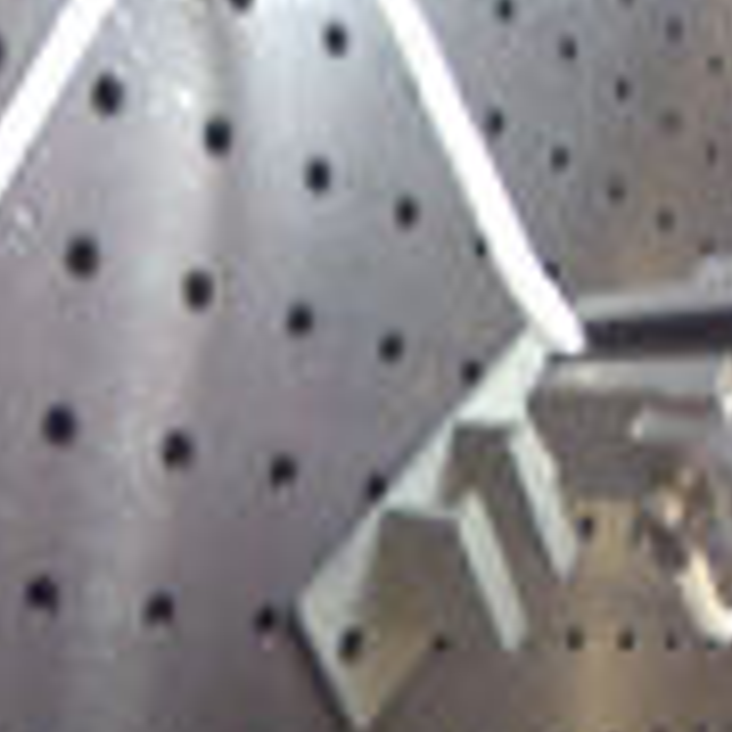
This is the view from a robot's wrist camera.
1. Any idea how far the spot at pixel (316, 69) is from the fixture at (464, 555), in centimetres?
9
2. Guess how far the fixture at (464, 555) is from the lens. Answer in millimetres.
181
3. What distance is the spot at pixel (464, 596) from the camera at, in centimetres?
19
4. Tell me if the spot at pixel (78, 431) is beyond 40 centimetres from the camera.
No
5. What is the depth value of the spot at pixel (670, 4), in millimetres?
266
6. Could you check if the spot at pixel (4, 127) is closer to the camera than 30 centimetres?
Yes
